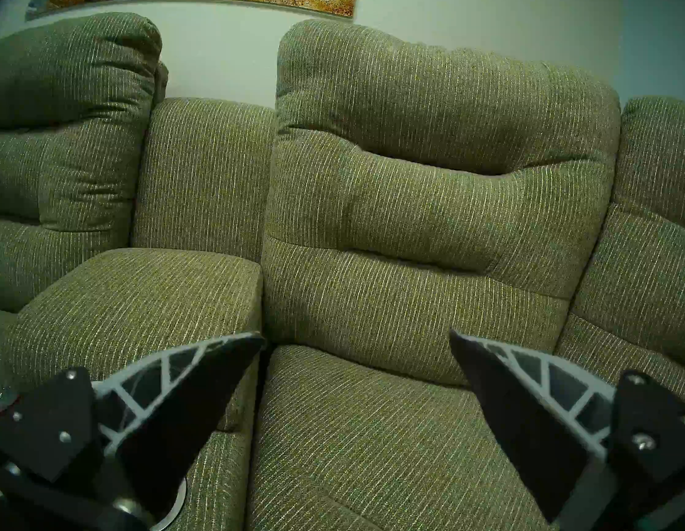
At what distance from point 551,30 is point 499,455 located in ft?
4.48

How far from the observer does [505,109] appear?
48.6 centimetres

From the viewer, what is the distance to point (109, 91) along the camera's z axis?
50.1cm

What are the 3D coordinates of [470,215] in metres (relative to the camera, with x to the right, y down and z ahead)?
(0.223, -0.087, 0.503)

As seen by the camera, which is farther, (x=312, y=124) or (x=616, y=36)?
(x=616, y=36)

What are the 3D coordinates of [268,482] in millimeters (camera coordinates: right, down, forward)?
(-88, 253, 325)

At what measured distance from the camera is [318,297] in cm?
57.7

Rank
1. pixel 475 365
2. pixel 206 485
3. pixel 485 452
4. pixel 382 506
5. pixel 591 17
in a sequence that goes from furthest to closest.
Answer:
pixel 591 17 → pixel 485 452 → pixel 382 506 → pixel 206 485 → pixel 475 365

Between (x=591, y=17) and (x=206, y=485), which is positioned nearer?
(x=206, y=485)

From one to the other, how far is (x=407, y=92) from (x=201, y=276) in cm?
47.8

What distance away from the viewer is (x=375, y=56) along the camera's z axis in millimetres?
513

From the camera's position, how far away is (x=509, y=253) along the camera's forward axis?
0.49 metres

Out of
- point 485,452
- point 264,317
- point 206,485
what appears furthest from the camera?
point 264,317

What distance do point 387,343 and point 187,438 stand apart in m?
0.49

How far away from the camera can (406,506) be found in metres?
0.31

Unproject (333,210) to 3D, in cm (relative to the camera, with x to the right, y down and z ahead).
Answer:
(-1.9, -10.5, 56.3)

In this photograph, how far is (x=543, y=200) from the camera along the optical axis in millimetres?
469

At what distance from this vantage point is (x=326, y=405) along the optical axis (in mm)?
449

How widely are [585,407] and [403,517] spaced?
35.1 centimetres

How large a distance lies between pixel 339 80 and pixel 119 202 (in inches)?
19.89

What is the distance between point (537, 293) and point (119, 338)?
612 millimetres

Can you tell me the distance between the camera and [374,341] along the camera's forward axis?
1.796 ft
